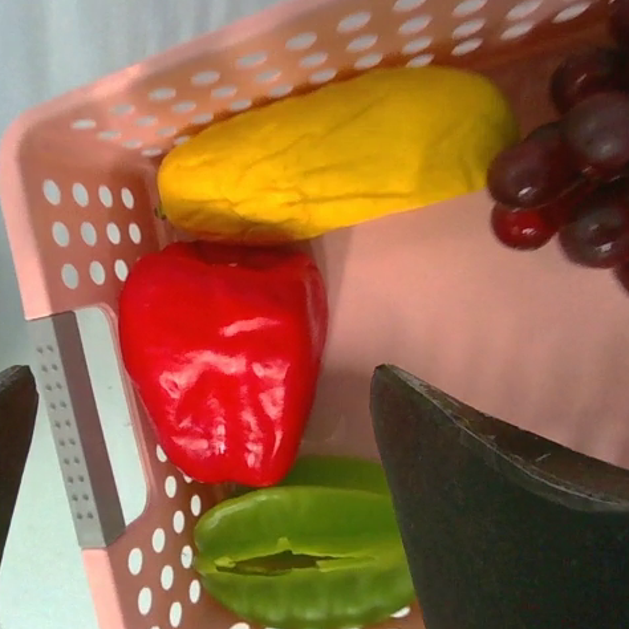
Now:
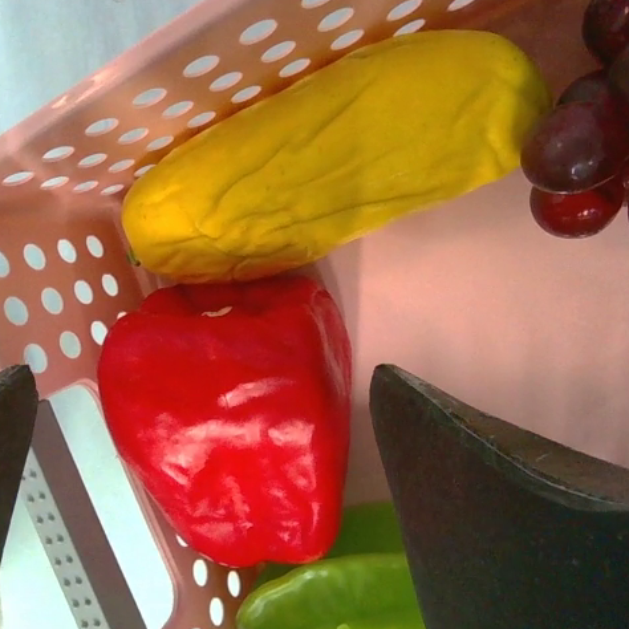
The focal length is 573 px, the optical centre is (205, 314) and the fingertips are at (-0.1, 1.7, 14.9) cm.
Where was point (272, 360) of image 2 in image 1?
[265, 306]
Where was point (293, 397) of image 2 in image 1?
[277, 338]
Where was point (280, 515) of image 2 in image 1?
[249, 438]
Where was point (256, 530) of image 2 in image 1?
[227, 450]
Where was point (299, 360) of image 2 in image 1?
[287, 311]
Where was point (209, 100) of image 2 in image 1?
[249, 89]
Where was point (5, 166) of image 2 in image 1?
[76, 112]
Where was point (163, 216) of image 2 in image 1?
[195, 178]
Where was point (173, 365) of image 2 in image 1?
[182, 300]
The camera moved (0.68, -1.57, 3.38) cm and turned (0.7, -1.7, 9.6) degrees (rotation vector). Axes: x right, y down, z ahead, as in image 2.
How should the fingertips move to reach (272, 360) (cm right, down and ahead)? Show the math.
In image 1: (265, 306)
Lens distortion: small
Corrected for the turn = (265, 306) rotated by (-0.7, 1.7, -9.6) degrees = (281, 302)
Parallax in y = 302 - 360 = -58 px
Pixels from centre = 302 - 314 = -12 px
Depth = (focal length * move down - pixels from centre * move ahead) / parallax = (573 * (-1.57) - (-12) * 3.38) / (-58) = (-899.61 - (-40.56)) / (-58) = -859.05 / (-58) = 14.8 cm
Right of the camera = (x - centre x) * depth / focal length = (272 - 205) * 14.8 / 573 = 1.7 cm
Down from the camera = (y - centre y) * depth / focal length = (360 - 314) * 14.8 / 573 = 1.2 cm
From the fingertips = (right, down, depth) - fingertips = (1.7, 1.2, 14.8) - (-0.1, 1.7, 14.9) = (1.8, -0.5, -0.1) cm
Between the fingers? yes
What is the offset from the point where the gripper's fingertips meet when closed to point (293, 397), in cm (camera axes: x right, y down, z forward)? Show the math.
In image 1: (277, 338)
Lens distortion: small
Corrected for the turn = (277, 338) rotated by (-0.7, 1.7, -9.6) degrees = (298, 331)
Parallax in y = 331 - 397 = -66 px
Pixels from centre = 331 - 314 = 17 px
Depth = (focal length * move down - pixels from centre * move ahead) / parallax = (573 * (-1.57) - 17 * 3.38) / (-66) = (-899.61 - 57.46) / (-66) = -957.07 / (-66) = 14.5 cm
Right of the camera = (x - centre x) * depth / focal length = (293 - 205) * 14.5 / 573 = 2.2 cm
Down from the camera = (y - centre y) * depth / focal length = (397 - 314) * 14.5 / 573 = 2.1 cm
From the fingertips = (right, down, depth) - fingertips = (2.2, 2.1, 14.5) - (-0.1, 1.7, 14.9) = (2.3, 0.4, -0.4) cm
Between the fingers? maybe
